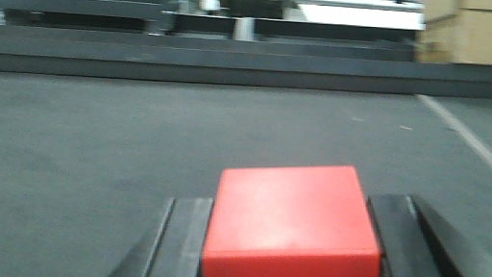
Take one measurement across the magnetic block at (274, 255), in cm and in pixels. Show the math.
Physical size ≈ 3.3 cm
Endpoints: (203, 255), (380, 255)
Size in pixels = 380 - 203 = 177 px
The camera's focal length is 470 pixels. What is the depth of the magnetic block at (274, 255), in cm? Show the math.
Distance from the camera = focal length * physical size / size in pixels = 470 * 3.3 / 177 = 8.8 cm
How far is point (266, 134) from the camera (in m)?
0.857
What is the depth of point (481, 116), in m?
1.018
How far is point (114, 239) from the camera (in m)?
0.549
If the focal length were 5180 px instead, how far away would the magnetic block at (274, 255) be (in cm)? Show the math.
Distance from the camera = focal length * physical size / size in pixels = 5180 * 3.3 / 177 = 96.6 cm
